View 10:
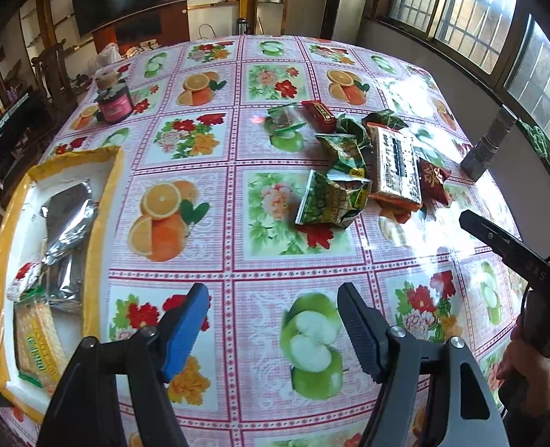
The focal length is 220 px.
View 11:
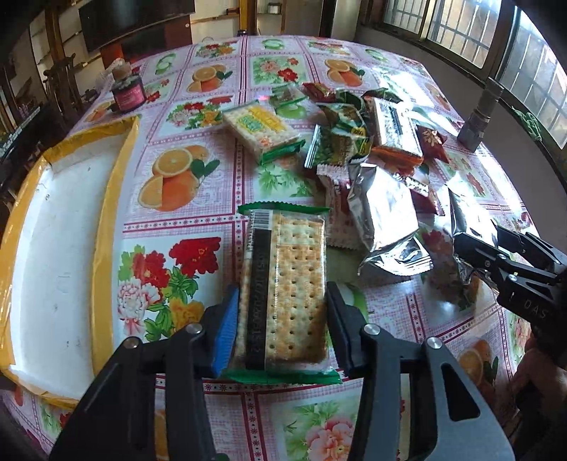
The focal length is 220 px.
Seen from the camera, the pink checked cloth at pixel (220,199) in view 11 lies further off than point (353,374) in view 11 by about 111mm.
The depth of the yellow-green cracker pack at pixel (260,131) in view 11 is 191mm.
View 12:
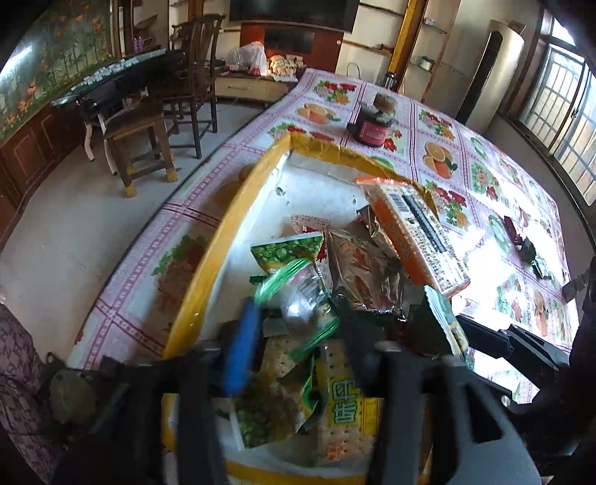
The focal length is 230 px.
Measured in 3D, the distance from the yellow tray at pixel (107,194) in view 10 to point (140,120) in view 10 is 179mm.
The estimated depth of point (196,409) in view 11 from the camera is 42mm.
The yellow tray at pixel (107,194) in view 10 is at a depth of 161mm.
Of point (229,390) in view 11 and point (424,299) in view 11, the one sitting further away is point (424,299) in view 11.
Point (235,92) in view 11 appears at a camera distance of 276mm.
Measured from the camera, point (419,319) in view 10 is 160mm away.
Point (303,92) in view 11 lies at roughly 278mm from the camera.
